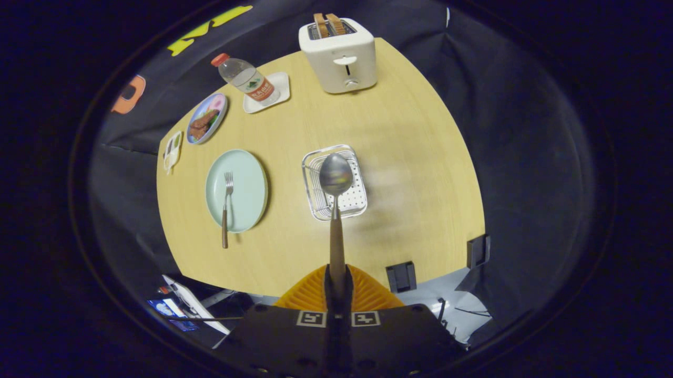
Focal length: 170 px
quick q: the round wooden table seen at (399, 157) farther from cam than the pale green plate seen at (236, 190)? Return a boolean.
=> False
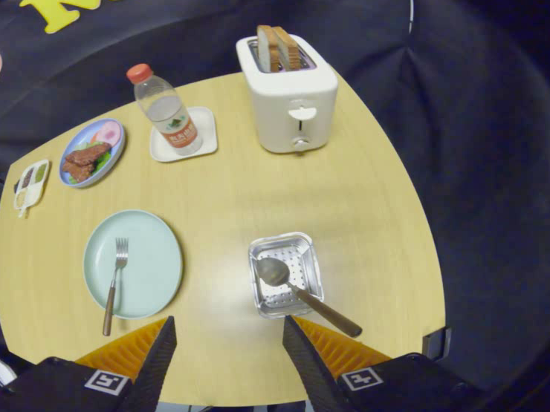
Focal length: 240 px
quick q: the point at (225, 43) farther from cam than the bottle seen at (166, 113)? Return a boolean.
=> True
